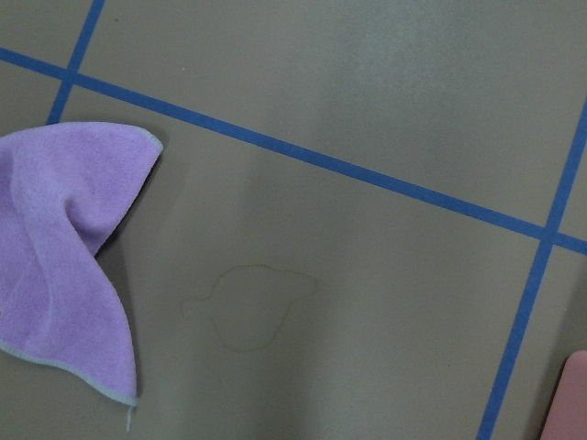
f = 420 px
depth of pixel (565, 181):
12.8 inches
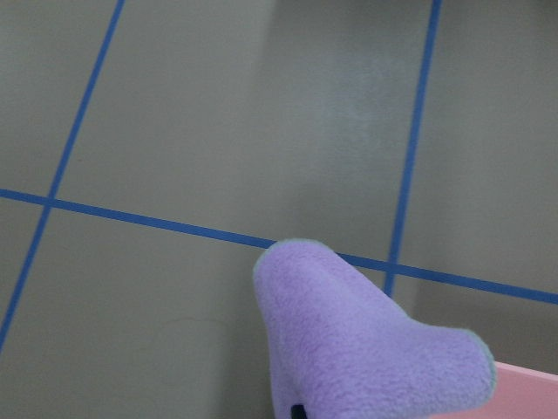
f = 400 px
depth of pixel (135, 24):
20.6 inches
